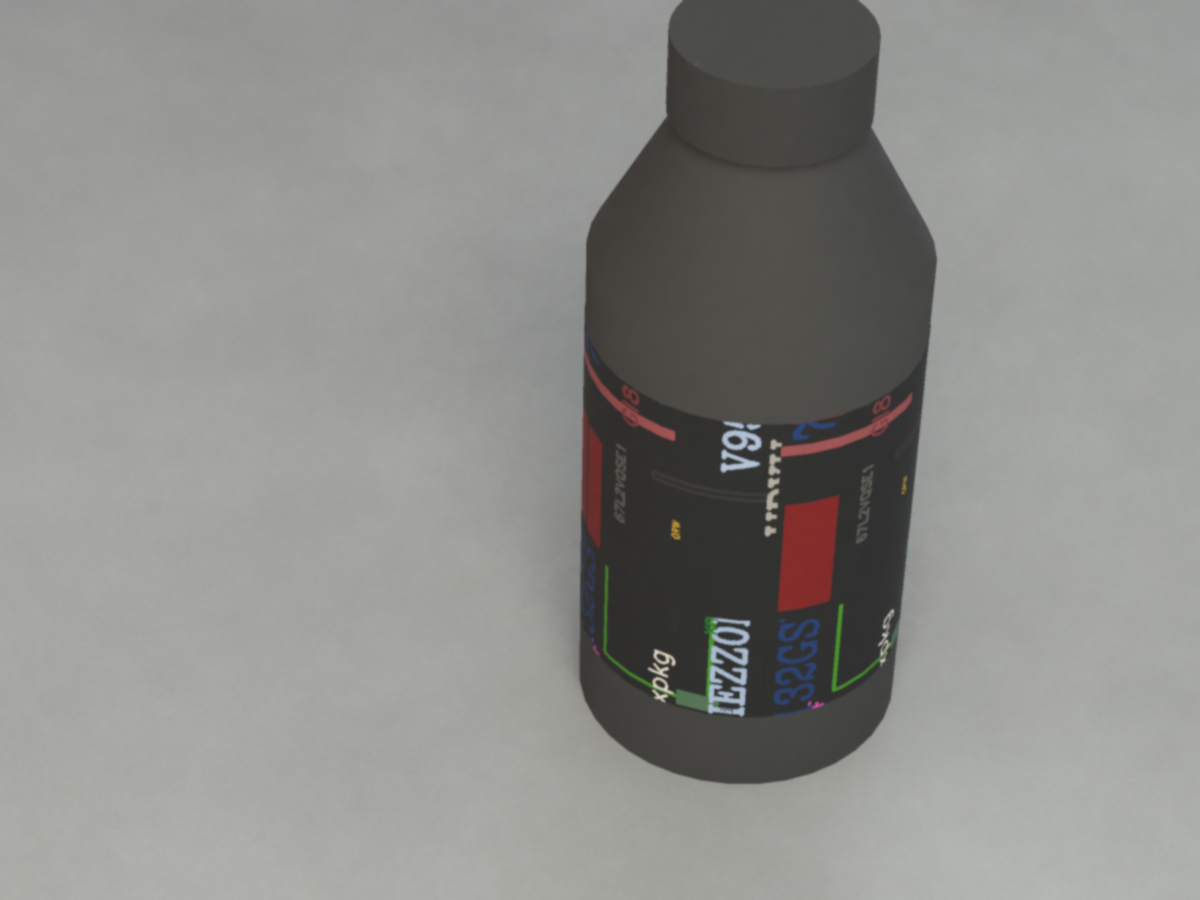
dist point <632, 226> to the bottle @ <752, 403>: 31 mm.
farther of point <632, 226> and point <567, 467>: Point <567, 467>.
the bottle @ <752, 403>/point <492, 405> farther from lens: Point <492, 405>.
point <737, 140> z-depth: 435 mm.
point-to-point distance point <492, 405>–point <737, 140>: 147 mm.
